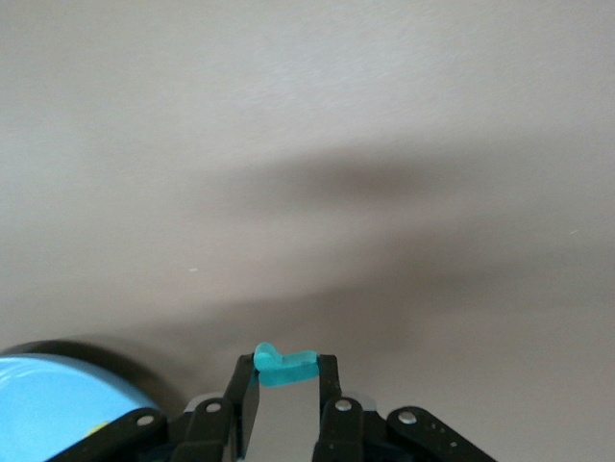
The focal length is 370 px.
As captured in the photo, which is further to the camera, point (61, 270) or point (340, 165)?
point (61, 270)

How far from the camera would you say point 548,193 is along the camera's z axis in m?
0.202

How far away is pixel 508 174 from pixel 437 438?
15.3 cm

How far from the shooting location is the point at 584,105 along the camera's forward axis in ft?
0.618

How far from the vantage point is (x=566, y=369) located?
0.229 meters

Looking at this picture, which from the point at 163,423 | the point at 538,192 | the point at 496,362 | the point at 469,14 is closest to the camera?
the point at 163,423

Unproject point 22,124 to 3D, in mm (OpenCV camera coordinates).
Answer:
(-169, -65, 216)

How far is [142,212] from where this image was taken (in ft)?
0.739

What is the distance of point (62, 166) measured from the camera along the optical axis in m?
0.221

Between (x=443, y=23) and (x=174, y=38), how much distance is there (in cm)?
13.9

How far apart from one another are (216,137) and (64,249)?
0.414 ft

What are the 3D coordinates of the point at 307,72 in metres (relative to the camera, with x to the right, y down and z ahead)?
(-0.001, -0.085, 0.195)

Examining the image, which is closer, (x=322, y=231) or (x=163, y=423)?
(x=163, y=423)

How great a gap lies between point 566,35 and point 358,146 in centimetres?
11.3

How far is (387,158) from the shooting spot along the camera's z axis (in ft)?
0.669

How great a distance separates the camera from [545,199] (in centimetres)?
20.3

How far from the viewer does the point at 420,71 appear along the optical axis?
0.190 metres

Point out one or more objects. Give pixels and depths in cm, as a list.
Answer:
- blue plate (57, 404): 26.6 cm
